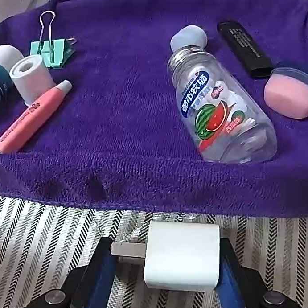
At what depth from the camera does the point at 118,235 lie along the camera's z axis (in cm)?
13.2

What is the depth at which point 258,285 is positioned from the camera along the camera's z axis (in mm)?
80

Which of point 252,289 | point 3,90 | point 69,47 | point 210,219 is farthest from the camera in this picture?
point 69,47

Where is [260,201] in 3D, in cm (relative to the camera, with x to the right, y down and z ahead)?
(4.6, 2.0, 10.9)

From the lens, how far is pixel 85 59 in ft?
0.746

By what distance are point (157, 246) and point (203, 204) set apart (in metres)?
0.031

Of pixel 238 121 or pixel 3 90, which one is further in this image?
pixel 3 90

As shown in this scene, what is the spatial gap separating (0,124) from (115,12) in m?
0.155

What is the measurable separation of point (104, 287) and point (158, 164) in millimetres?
52

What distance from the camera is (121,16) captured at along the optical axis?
25.1 centimetres

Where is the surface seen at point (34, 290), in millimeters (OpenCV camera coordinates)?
(-62, 68, 118)

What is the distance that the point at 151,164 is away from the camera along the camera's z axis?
11.0 cm

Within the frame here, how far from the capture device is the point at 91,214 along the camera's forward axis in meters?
0.142

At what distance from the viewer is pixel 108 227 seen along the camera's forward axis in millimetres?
135

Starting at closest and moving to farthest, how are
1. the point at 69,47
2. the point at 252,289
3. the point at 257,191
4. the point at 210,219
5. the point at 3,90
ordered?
1. the point at 252,289
2. the point at 257,191
3. the point at 210,219
4. the point at 3,90
5. the point at 69,47

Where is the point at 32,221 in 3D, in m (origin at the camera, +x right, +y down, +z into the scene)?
(-0.070, 0.038, 0.143)

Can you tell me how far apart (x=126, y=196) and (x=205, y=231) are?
0.044 metres

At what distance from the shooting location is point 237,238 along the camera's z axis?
12.2 cm

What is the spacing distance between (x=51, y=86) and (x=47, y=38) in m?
0.092

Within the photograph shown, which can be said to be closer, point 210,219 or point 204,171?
point 204,171

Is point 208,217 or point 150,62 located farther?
point 150,62

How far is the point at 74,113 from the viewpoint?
0.185 m

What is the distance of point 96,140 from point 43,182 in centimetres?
5.1
